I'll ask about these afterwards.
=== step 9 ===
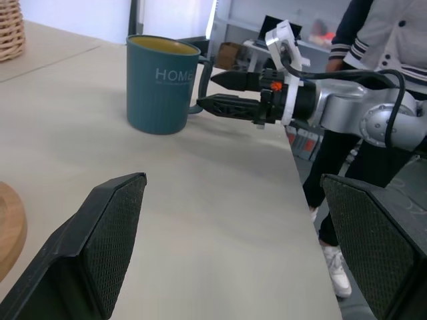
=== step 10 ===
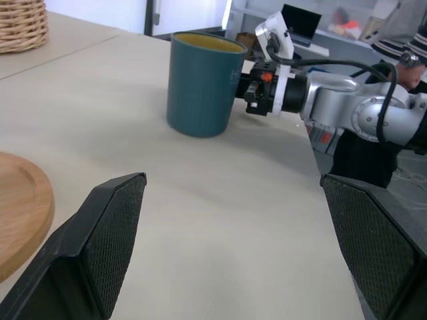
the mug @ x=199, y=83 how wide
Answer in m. Around 0.076m, I'd say.
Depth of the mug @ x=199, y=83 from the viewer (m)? Depth: 0.277m.
